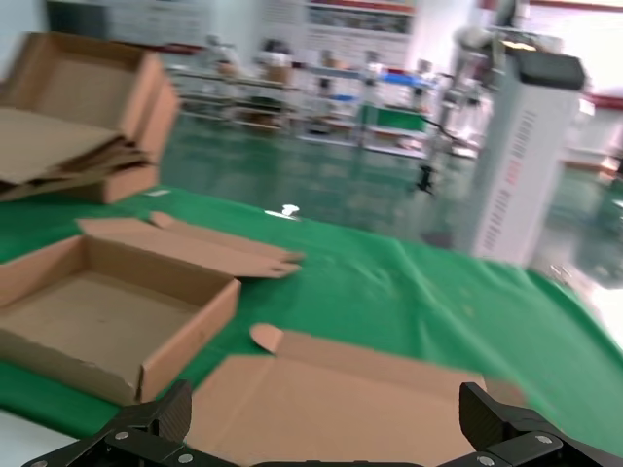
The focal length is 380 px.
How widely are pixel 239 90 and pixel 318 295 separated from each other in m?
5.644

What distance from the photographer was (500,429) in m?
0.112

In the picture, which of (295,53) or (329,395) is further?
(295,53)

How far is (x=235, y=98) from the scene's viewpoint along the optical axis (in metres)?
5.701

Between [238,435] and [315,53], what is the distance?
600.6 cm

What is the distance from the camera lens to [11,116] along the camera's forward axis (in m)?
0.750

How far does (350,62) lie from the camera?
558.0cm

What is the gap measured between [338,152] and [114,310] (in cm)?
530.6

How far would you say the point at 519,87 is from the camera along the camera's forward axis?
1.646 m

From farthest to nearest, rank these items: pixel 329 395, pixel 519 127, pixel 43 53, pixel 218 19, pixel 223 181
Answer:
1. pixel 218 19
2. pixel 223 181
3. pixel 519 127
4. pixel 43 53
5. pixel 329 395

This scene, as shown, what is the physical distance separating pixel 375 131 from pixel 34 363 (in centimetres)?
553.4

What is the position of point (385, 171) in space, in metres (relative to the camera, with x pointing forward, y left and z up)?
(4.999, -0.950, 0.826)

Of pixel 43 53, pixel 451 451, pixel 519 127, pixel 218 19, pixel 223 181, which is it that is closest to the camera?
pixel 451 451

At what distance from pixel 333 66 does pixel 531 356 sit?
219.39 inches

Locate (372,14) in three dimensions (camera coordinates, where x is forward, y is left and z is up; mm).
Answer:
(5357, -835, 3128)

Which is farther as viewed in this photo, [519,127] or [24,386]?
[519,127]

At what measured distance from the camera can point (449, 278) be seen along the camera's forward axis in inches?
29.79

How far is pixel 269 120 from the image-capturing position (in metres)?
5.728

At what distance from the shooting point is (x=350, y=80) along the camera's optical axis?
5421mm

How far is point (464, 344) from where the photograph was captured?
0.557 meters

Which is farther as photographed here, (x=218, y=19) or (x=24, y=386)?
(x=218, y=19)

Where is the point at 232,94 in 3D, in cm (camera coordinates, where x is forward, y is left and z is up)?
(571.4, 122.0, 210.5)

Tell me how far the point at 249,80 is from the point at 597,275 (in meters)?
4.853
